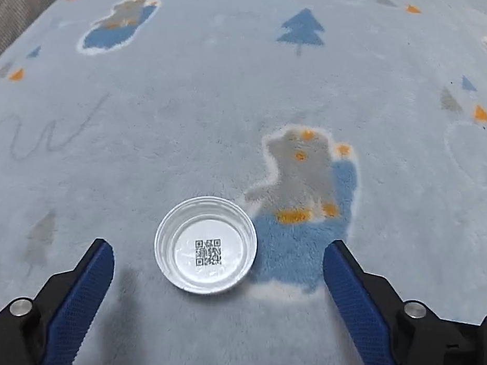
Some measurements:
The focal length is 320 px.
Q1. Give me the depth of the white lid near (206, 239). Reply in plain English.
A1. The white lid near (206, 239) lies at roughly 13.2cm from the camera.

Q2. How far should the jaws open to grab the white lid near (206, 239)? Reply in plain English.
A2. The white lid near (206, 239) is roughly 4.2cm across.

